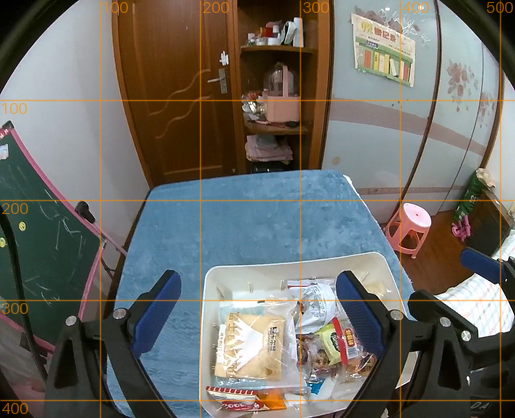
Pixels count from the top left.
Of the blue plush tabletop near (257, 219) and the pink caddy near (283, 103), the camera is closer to the blue plush tabletop.
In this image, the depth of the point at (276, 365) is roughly 206 millimeters.
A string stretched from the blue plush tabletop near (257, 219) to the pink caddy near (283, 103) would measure 688 millimeters.
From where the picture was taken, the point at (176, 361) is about 258 millimeters away.
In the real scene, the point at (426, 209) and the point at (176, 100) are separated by 2252 millimeters, point to point.
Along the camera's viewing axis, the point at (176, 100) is 1178 millimeters out.
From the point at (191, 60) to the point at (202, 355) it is 1518 millimeters.
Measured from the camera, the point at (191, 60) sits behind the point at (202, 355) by 772 millimeters.
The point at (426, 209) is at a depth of 1294 millimeters.
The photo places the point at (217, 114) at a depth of 1298 millimeters.
